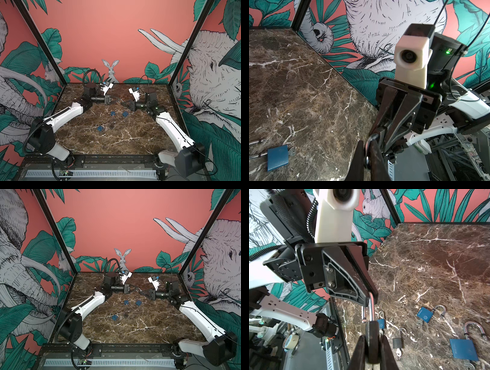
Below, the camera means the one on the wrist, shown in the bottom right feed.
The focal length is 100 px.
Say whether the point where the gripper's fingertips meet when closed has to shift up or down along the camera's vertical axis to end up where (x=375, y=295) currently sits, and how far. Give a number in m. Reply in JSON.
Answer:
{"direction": "up", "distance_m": 0.038}

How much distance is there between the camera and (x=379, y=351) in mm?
75

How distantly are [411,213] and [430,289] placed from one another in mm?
504

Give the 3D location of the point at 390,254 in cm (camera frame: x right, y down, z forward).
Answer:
(12.8, -13.9, 61.6)

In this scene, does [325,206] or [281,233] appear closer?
[325,206]

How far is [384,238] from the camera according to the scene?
0.811 meters

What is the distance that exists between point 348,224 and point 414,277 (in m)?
0.372

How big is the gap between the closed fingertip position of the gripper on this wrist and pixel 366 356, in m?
0.018

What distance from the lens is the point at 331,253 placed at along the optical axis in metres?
0.119

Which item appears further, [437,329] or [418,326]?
[418,326]

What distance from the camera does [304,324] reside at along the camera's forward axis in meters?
0.414

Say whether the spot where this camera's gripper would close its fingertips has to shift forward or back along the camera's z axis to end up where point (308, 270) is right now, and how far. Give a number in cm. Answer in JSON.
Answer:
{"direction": "forward", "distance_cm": 4.0}

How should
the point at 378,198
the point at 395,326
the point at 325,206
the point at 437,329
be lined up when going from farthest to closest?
the point at 378,198 → the point at 395,326 → the point at 437,329 → the point at 325,206

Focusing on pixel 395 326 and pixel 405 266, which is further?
pixel 405 266

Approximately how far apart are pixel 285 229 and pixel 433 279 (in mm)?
437

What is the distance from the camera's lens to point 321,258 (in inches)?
5.24

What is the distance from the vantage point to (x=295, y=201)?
15.4cm

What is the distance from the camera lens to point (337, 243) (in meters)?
0.140

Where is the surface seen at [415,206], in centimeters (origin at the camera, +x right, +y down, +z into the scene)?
(26.2, -38.8, 58.8)

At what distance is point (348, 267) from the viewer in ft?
0.372

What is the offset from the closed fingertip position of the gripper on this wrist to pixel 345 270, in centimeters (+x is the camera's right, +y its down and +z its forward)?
(-2.6, -6.2, 1.7)

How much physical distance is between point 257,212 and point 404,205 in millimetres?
756

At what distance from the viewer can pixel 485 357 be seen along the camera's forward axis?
0.214 m

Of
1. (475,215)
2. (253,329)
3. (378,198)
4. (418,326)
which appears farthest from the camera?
(253,329)

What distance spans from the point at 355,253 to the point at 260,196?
2.122 feet

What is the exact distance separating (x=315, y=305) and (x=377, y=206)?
0.813 meters

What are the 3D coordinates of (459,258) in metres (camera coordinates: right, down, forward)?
(0.322, -0.070, 0.358)
